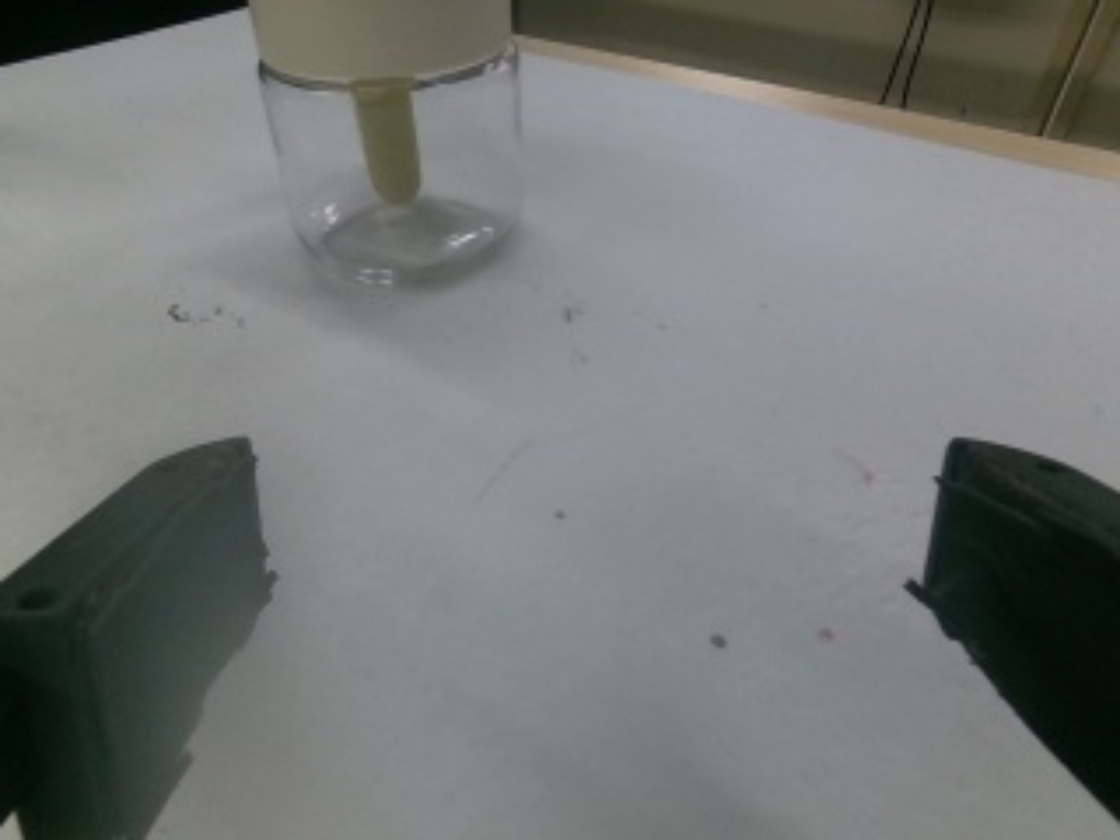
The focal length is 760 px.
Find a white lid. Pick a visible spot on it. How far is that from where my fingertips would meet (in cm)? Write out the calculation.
Where the fingertips would meet: at (583, 463), depth ≈ 11.2 cm
White lid: at (327, 40), depth ≈ 21.1 cm
Forward = object depth - fingertip depth = 21.1 - 11.2 = 9.9 cm
Right of the fingertips ≈ -6.4 cm
Down from the fingertips ≈ -11.2 cm
Distance = sqrt(forward^2 + right^2 + down^2) = sqrt(9.9^2 + (-6.4)^2 + (-11.2)^2) = 16.3 cm
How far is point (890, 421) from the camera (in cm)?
20.3
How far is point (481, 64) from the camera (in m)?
0.228
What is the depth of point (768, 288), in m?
0.256
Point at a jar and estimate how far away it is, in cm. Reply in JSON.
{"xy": [386, 75], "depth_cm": 21.7}
